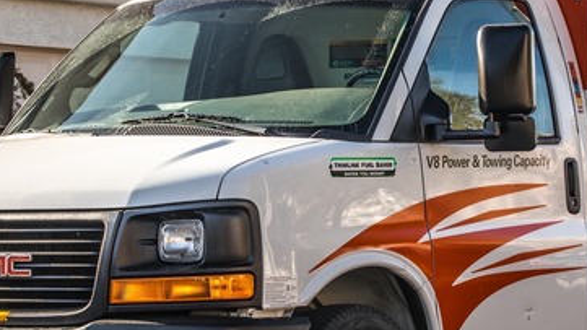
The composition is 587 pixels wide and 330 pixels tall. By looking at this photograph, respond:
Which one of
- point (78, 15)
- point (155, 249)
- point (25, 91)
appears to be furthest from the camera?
point (78, 15)

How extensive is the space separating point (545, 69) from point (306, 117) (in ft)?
4.35

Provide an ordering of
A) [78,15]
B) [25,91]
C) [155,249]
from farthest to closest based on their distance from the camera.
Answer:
[78,15] → [25,91] → [155,249]

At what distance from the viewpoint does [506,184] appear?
34.2 feet

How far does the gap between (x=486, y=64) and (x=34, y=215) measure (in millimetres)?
2040

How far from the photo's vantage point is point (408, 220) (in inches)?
392

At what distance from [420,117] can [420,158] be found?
0.19 m

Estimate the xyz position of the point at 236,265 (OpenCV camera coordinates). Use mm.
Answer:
(-224, 397, 9187)

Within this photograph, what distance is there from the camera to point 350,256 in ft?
31.6

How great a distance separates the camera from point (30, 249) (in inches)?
373

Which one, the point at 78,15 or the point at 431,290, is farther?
the point at 78,15

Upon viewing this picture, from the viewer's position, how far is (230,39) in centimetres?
1061

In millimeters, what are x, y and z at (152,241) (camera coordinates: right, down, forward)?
(-558, 302, 9216)

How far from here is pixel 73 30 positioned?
2098 cm

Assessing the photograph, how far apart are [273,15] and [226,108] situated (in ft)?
2.11

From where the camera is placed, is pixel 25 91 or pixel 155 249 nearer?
pixel 155 249

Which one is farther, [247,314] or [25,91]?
[25,91]

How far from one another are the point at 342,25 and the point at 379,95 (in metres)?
0.54

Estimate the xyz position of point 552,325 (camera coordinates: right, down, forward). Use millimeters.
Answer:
(1184, 738, 10625)

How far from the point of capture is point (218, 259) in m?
9.17

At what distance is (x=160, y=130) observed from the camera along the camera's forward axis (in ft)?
32.8

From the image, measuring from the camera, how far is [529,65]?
32.8 ft

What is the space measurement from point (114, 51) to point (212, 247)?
2101 mm
